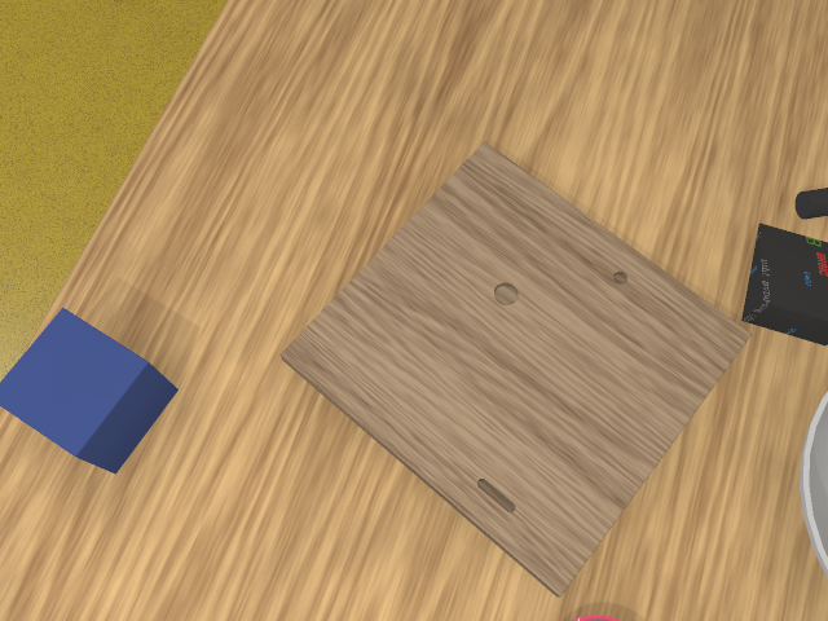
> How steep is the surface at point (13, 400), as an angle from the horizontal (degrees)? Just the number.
0
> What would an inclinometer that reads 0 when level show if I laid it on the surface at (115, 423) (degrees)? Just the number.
90
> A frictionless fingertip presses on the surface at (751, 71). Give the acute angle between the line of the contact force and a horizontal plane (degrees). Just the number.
90
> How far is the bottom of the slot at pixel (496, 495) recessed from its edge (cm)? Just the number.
1.0
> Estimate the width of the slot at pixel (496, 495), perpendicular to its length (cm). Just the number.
0.6
